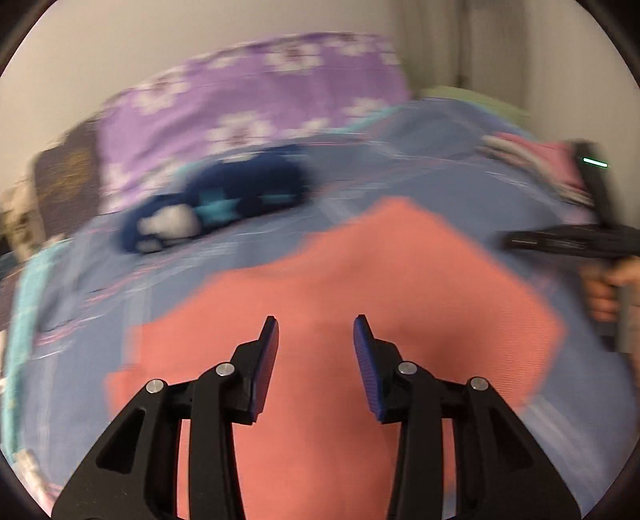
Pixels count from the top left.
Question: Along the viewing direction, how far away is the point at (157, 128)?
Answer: The point at (157, 128) sits about 71.4 centimeters away.

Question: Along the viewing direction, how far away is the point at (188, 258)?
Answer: The point at (188, 258) sits about 32.4 centimeters away.

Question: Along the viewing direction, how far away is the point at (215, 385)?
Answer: The point at (215, 385) sits about 6.7 centimeters away.

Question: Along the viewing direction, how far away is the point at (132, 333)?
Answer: The point at (132, 333) sits about 23.3 centimeters away.

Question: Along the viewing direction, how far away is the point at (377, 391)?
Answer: The point at (377, 391) sits about 7.1 centimeters away.

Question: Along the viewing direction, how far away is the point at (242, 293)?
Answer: The point at (242, 293) sits about 24.2 centimeters away.

